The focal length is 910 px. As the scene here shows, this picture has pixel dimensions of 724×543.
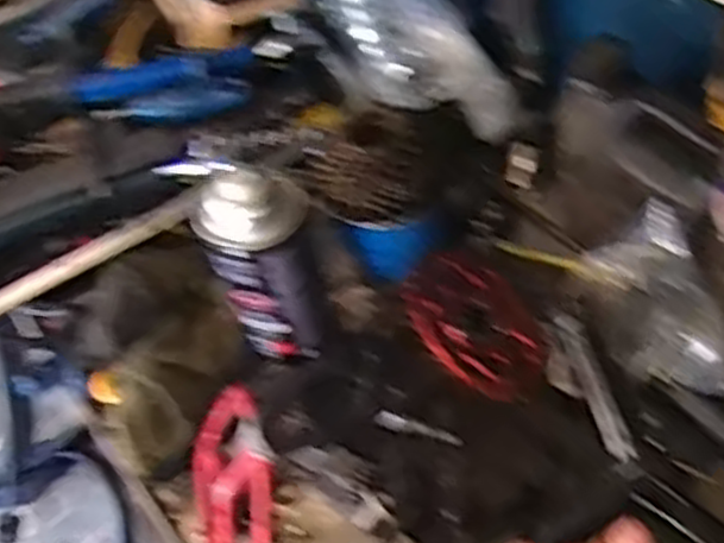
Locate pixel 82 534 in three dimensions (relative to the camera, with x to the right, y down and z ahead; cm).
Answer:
(-44.8, 42.2, 156.6)

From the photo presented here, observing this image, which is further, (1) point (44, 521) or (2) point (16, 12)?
(1) point (44, 521)

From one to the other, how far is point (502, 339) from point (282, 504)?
188 mm

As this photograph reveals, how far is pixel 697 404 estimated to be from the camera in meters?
0.571

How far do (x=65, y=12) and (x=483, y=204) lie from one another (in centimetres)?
40.9

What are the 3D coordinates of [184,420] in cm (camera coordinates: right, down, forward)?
(-11.7, 9.8, 63.5)

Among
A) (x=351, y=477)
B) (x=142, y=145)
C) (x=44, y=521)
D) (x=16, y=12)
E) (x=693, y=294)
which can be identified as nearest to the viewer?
(x=693, y=294)

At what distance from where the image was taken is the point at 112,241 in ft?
2.212

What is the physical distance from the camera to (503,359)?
2.075ft

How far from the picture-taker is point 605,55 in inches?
21.55

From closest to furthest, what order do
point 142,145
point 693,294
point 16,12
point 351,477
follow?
1. point 693,294
2. point 351,477
3. point 142,145
4. point 16,12

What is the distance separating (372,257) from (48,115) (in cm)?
27.8

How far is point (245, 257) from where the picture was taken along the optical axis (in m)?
0.576

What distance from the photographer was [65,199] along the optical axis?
2.257ft

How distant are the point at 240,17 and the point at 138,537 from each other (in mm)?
1084

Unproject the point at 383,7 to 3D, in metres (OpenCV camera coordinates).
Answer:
(0.017, -0.209, 0.710)

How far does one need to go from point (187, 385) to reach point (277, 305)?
8.2cm

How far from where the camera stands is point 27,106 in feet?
2.339

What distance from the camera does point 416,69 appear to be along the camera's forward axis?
72.7 cm

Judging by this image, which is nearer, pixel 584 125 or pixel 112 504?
pixel 584 125

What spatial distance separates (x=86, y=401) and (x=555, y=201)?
0.383m

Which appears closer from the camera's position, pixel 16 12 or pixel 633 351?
pixel 633 351

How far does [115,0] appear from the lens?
823mm
